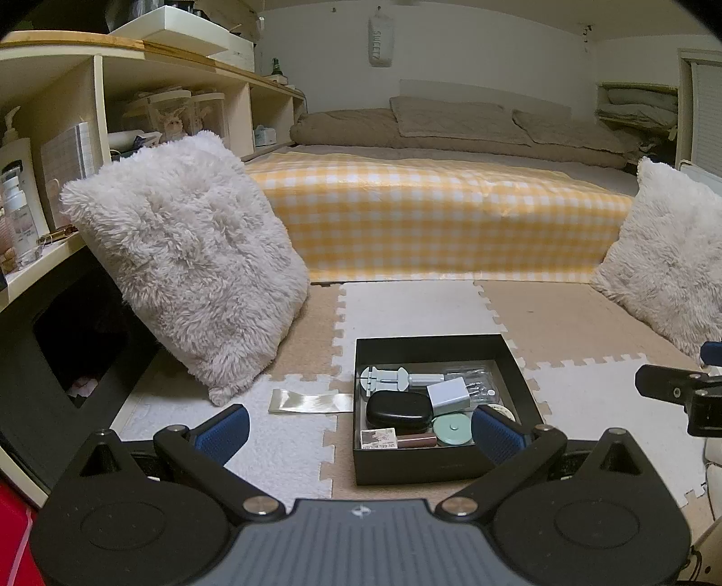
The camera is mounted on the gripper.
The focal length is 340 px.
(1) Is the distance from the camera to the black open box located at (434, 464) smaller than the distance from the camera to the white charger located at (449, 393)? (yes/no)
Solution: Yes
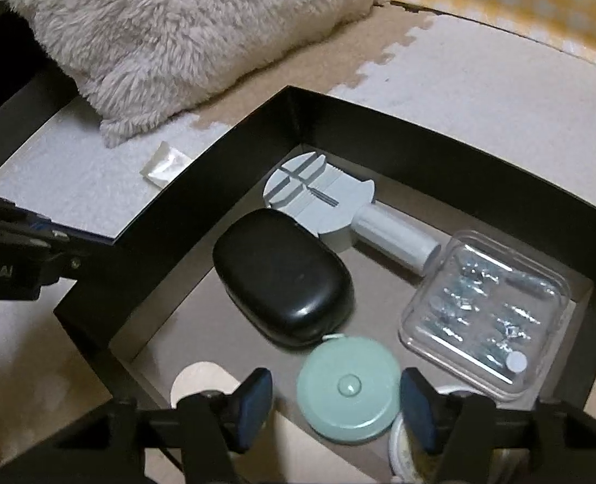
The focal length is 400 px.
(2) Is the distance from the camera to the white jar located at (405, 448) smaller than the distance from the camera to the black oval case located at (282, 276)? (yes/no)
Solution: Yes
